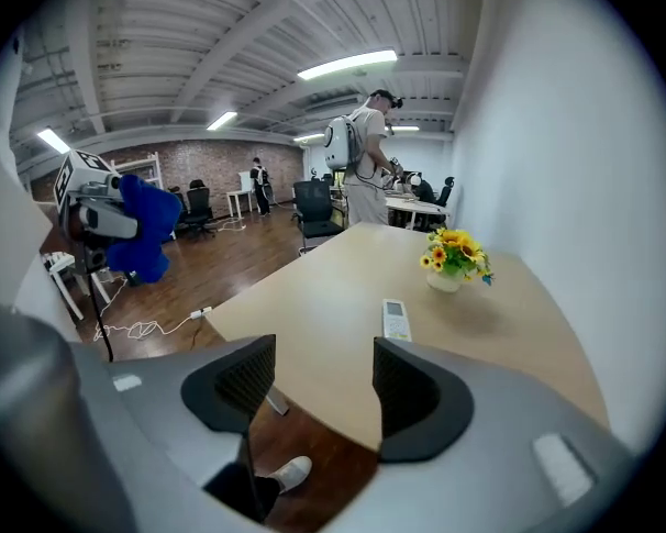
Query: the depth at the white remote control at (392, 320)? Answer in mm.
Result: The distance from the camera to the white remote control at (392, 320) is 319 mm.
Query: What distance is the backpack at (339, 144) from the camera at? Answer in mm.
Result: The distance between the lens and the backpack at (339, 144) is 1055 mm.
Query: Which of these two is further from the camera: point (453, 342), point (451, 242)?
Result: Of point (453, 342) and point (451, 242), the one sitting further away is point (451, 242).
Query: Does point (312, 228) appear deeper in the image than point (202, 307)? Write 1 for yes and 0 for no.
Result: 1
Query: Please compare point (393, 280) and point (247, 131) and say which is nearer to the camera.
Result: Between point (393, 280) and point (247, 131), the one closer to the camera is point (393, 280).
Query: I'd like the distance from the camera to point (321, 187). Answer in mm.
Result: Relative to the camera, point (321, 187) sits at a depth of 1939 mm.
